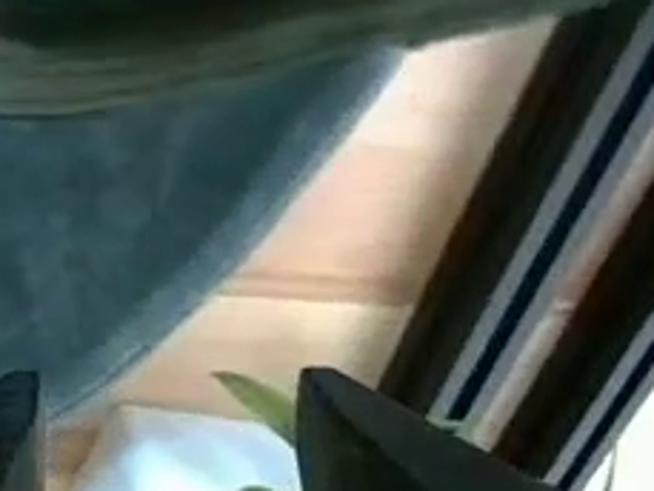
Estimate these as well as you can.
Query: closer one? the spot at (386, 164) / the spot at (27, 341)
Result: spot at (27, 341)
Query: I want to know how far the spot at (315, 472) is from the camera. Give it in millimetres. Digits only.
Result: 101
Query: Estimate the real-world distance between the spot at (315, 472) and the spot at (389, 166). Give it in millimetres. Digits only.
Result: 191
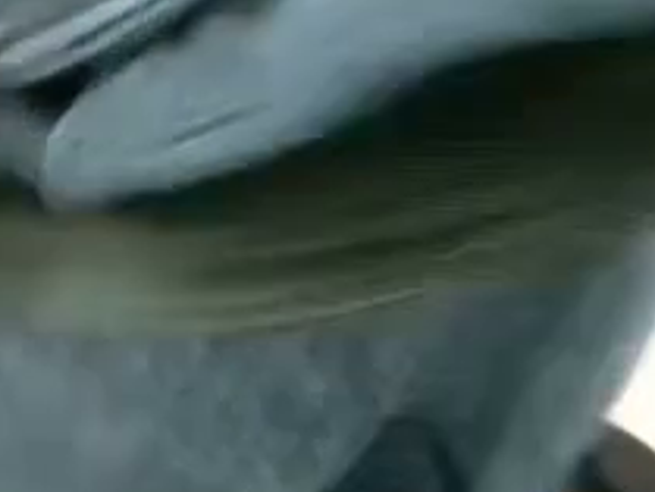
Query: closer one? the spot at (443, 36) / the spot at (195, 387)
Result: spot at (443, 36)
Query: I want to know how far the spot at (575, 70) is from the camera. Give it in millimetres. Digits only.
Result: 103
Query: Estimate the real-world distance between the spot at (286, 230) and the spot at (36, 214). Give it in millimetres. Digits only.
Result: 32
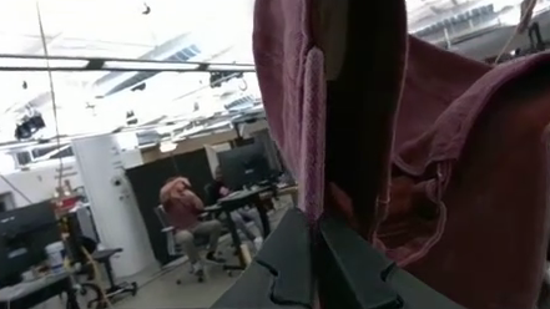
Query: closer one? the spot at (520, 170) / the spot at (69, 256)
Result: spot at (520, 170)
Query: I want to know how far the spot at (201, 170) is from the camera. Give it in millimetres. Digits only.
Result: 5032
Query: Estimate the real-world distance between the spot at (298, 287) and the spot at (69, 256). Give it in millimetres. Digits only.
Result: 3264
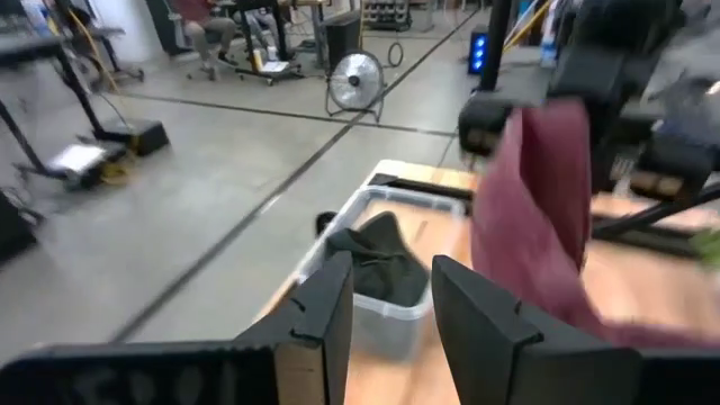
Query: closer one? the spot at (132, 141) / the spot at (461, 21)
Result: spot at (132, 141)
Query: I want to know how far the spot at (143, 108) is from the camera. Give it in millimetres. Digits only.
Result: 3752
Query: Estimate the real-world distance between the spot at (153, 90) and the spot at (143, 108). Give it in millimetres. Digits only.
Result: 587
